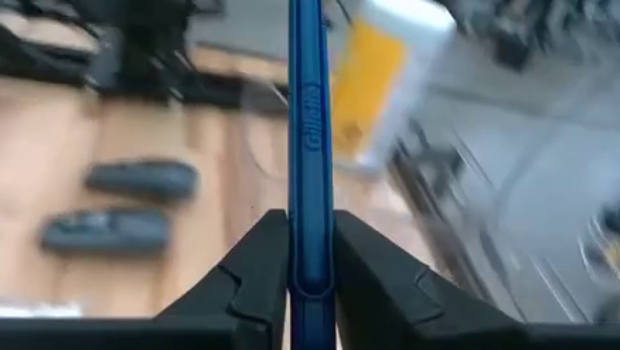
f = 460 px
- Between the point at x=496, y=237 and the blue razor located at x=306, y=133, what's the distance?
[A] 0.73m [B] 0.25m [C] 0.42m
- C
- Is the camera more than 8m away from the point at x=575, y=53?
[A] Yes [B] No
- B
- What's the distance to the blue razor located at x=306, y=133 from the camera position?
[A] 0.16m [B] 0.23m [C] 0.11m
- C
